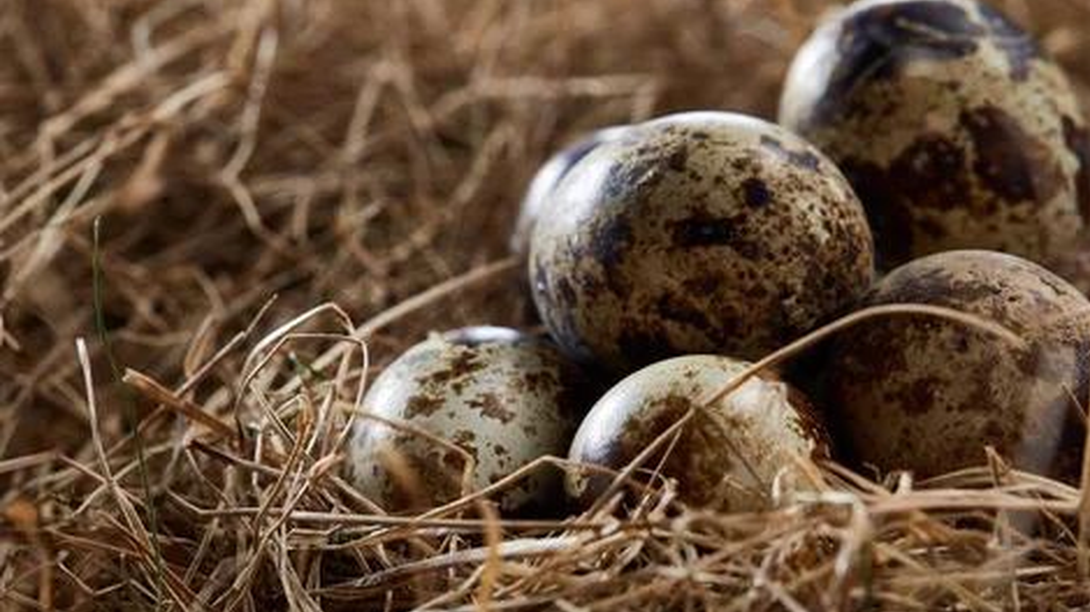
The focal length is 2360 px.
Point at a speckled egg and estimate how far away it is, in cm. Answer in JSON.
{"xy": [696, 244], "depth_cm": 21.5}
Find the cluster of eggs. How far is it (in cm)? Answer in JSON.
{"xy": [805, 253], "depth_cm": 21.6}
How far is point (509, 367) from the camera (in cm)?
22.3
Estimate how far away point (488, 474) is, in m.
0.217
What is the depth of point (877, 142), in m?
0.235
